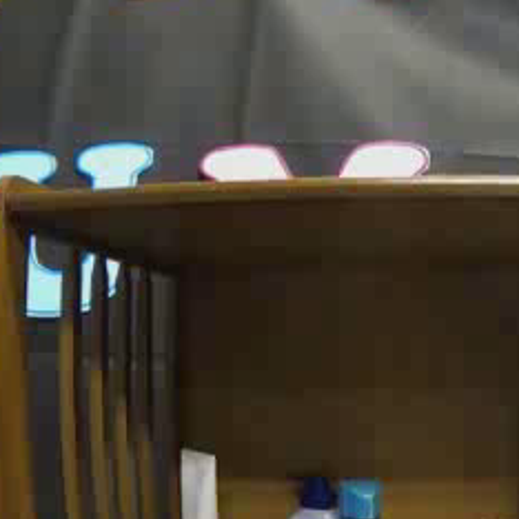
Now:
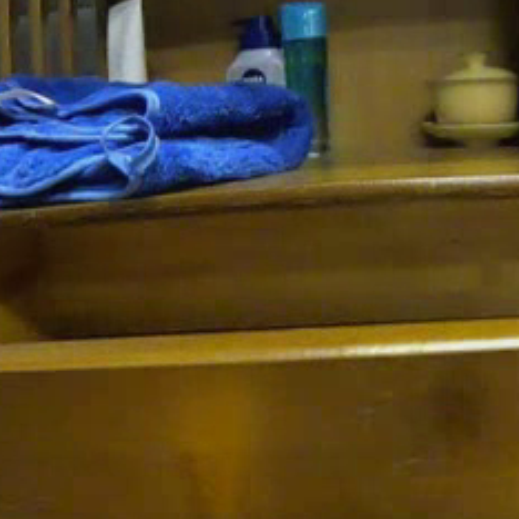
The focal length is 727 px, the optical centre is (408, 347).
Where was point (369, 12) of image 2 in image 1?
[414, 466]
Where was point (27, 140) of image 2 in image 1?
out of view
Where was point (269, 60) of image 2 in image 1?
out of view
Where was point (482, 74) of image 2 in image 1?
out of view
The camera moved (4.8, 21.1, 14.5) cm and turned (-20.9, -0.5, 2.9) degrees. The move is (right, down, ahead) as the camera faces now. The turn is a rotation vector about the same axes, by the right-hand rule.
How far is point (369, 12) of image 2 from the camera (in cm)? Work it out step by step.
Same point in image 1: (414, 466)
Lens distortion: too large to triangulate
Depth ≈ 58.5 cm
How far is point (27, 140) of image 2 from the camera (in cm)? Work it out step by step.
Same point in image 1: out of view, so can't triangulate
Depth ≈ 33.1 cm
